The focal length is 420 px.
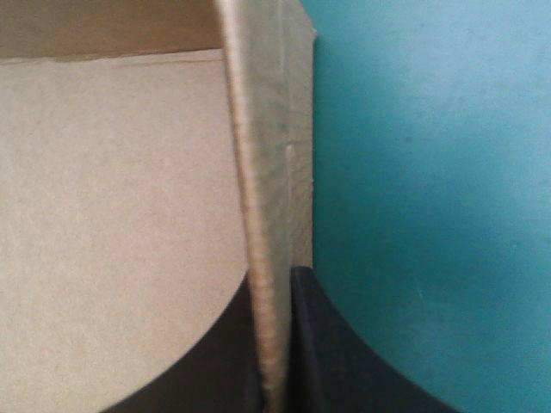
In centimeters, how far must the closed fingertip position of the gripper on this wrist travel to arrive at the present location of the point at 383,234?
5.4

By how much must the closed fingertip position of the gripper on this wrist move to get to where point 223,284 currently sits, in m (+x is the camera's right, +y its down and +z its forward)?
(-0.024, 0.011, 0.065)

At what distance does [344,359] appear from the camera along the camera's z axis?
2.96 inches

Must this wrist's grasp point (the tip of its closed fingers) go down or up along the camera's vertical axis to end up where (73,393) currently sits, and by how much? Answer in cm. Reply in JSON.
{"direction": "down", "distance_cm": 7.7}

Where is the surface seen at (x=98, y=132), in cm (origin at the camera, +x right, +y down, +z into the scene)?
(-7.9, -2.4, 19.3)

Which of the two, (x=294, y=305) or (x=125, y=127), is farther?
(x=125, y=127)

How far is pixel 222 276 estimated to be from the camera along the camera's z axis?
187mm

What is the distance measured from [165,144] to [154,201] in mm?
27

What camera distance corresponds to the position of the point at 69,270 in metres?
0.213

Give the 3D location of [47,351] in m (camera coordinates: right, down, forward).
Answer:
(-0.120, 0.088, 0.228)

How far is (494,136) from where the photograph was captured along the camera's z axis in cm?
13.9

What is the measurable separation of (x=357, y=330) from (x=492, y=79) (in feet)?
0.333

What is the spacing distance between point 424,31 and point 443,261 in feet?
0.260

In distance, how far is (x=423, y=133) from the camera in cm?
14.7

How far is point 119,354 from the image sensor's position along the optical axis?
0.212m

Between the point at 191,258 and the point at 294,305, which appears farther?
the point at 191,258

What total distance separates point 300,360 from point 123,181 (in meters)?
0.136

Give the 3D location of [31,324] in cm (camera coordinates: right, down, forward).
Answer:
(-12.9, 7.3, 22.8)

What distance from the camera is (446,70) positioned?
0.142m

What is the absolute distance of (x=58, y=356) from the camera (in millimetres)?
226

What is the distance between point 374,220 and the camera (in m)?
0.158

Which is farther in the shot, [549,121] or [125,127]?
[125,127]

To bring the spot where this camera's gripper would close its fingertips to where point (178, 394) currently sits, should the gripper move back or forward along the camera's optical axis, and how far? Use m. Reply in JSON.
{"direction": "back", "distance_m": 0.060}

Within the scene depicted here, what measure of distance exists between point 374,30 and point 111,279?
6.33 inches

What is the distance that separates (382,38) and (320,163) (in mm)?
49
